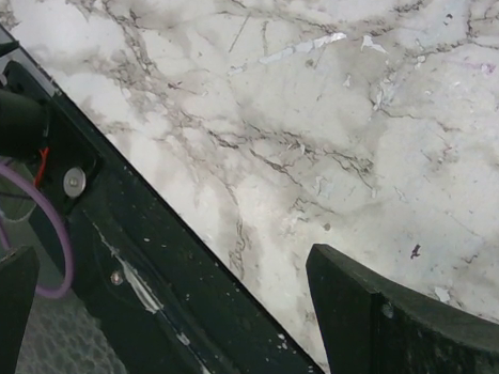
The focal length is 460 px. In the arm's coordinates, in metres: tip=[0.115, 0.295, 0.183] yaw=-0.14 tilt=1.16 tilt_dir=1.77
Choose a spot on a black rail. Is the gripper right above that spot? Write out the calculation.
Black rail: pixel (161, 279)
Where the gripper would land: (346, 261)
Gap right in the image ≈ -0.148 m
Gap up in the image ≈ -0.010 m
Image right, in the arm's axes = (cos(yaw), sin(yaw)) = (cos(-0.14), sin(-0.14)) = (0.990, -0.140)
Image up, in the arm's axes = (-sin(yaw), cos(yaw)) = (0.140, 0.990)
Move = gap right × image right + gap up × image up = -0.148 × (0.990, -0.140) + (-0.010) × (0.140, 0.990) = (-0.148, 0.011) m
Goal = tip + move = (0.115, 0.295) + (-0.148, 0.011) = (-0.033, 0.306) m
Distance to move = √((-0.148)² + 0.011²) = 0.148 m
Lined up (within 0.02 m)? 0.148 ≥ 0.02, so no
